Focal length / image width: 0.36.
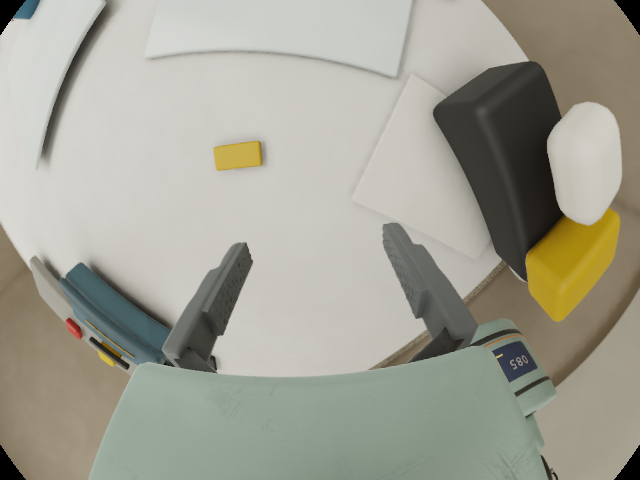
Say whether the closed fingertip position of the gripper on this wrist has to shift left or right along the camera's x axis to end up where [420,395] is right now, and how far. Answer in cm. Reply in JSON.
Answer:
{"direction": "right", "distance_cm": 2.0}

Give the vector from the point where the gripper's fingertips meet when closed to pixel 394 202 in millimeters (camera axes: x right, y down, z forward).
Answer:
(88, -45, 113)

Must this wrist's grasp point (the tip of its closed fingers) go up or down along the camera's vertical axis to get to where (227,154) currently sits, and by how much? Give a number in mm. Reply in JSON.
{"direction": "up", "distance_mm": 94}

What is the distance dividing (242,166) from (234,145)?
25mm

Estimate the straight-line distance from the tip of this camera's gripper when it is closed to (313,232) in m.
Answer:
0.14

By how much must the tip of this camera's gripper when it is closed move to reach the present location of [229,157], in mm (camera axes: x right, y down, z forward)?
(-94, -91, 86)

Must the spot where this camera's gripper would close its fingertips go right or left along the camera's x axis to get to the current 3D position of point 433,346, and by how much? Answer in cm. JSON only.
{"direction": "right", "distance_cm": 3.6}

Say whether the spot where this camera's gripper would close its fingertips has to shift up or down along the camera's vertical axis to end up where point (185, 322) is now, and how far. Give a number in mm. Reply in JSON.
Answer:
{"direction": "down", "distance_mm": 29}

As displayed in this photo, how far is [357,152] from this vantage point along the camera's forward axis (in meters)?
0.23

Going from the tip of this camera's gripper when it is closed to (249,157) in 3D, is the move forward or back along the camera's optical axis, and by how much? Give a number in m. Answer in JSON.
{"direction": "forward", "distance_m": 0.087}

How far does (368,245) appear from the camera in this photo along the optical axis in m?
0.28

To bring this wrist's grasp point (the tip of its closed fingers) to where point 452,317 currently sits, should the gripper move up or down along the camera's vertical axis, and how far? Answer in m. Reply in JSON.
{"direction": "down", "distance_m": 0.022}

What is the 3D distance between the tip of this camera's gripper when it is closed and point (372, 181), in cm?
13.5

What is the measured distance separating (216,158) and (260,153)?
51 millimetres

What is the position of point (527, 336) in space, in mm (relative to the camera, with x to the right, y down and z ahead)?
(1189, 553, 842)

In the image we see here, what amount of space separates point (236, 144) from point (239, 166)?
0.080 ft

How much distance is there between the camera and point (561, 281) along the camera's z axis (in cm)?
12.1

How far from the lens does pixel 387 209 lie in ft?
0.83

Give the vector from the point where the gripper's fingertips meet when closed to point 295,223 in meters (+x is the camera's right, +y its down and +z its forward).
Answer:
(-0.026, -0.022, 0.132)

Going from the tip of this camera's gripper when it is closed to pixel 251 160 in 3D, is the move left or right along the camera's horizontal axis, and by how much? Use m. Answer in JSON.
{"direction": "left", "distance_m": 0.069}
